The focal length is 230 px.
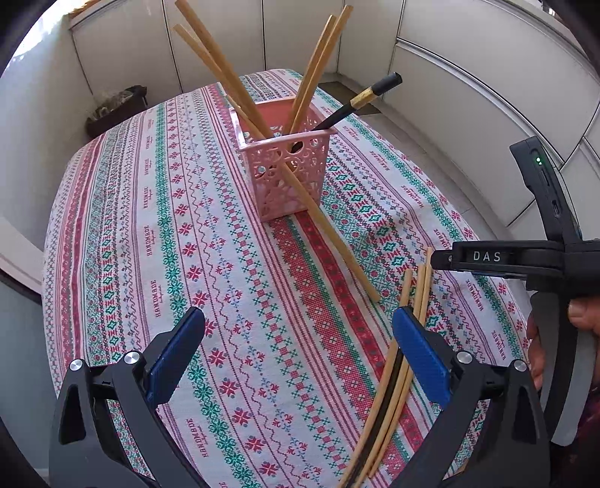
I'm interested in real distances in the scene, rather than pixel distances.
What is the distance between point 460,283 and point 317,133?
207 millimetres

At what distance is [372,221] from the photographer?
0.765 feet

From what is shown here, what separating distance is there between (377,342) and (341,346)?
0.106 feet

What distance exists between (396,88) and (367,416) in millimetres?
1017

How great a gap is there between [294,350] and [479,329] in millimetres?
194

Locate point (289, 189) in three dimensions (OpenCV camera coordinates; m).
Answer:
(-0.010, -0.052, 0.208)

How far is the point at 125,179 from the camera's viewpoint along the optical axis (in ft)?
0.876

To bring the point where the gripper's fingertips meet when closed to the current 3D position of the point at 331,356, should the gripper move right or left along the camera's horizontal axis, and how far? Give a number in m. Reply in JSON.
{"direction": "right", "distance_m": 0.026}

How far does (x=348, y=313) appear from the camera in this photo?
19.4 cm

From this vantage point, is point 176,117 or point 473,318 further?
point 176,117

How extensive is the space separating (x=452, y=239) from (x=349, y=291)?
146 millimetres

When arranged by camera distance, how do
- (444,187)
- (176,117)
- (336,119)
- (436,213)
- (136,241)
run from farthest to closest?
(444,187) > (176,117) > (436,213) > (136,241) > (336,119)

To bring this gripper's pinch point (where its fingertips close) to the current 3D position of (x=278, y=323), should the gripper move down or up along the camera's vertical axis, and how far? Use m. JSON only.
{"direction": "down", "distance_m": 0.031}

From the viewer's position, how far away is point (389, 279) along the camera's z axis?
0.689 ft

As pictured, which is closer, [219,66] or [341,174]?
[219,66]

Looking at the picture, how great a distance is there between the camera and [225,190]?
26.0 centimetres

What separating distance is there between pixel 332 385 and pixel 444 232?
20.4 centimetres

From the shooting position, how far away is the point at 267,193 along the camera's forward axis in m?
0.204

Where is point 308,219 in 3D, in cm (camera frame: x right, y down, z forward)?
(0.9, -2.9, 24.2)

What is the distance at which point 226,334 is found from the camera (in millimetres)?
183

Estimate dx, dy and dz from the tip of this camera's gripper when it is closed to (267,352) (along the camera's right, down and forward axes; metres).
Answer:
(-0.027, 0.053, 0.046)

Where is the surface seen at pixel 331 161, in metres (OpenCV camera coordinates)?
(0.041, -0.109, 0.286)

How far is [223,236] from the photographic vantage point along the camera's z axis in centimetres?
23.0

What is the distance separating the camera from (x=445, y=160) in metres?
0.696

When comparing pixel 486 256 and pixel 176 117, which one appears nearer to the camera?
pixel 486 256

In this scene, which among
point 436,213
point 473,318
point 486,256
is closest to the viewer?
point 486,256

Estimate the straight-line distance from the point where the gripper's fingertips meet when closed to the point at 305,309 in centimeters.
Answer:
6.9
